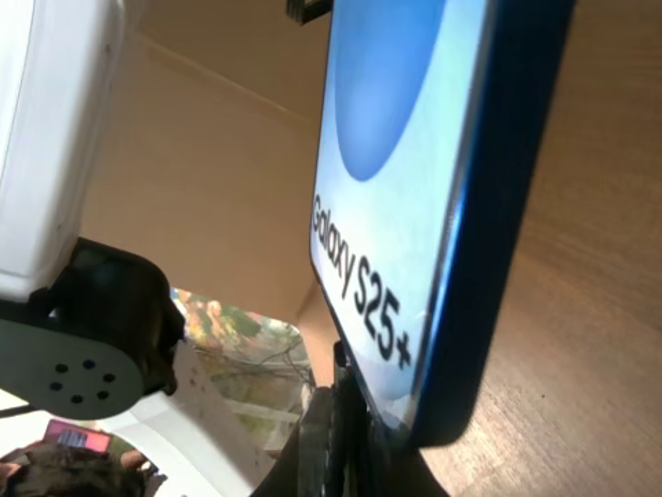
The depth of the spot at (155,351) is 28.6 centimetres.
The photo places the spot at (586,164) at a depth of 40.3 centimetres.
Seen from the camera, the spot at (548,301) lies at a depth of 39.0 centimetres.
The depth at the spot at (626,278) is 32.9 centimetres.
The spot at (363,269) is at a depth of 6.8 centimetres.
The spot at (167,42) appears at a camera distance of 76.0 centimetres.
